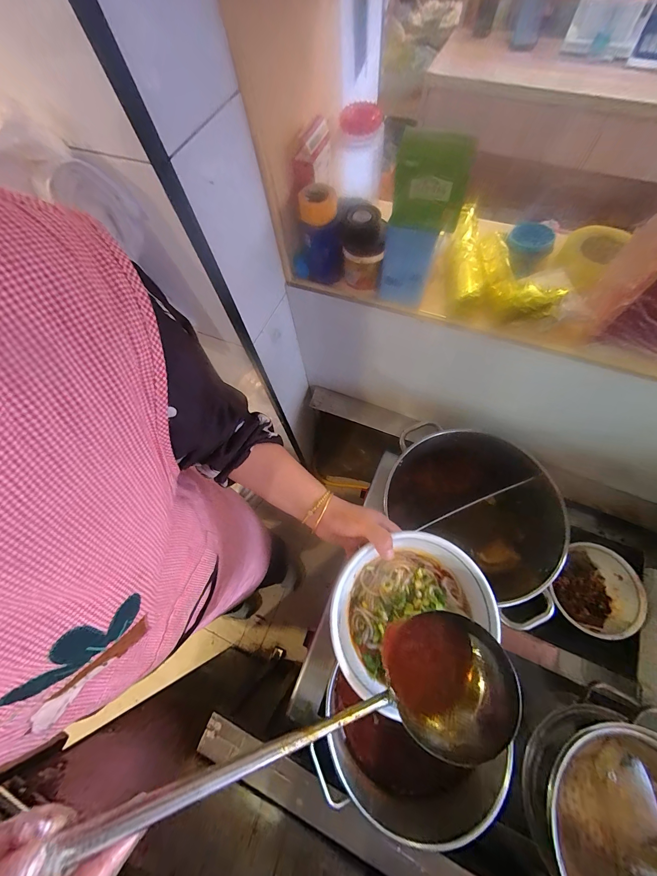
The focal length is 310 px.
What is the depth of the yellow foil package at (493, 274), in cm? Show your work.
Edges: (444, 291), (569, 291)
Physical size ≈ 23.2 cm
Apparent size = 569 − 444 = 125 px
Depth = focal length × physical size / apparent size = 310 × 23.2 / 125 = 57.5 cm
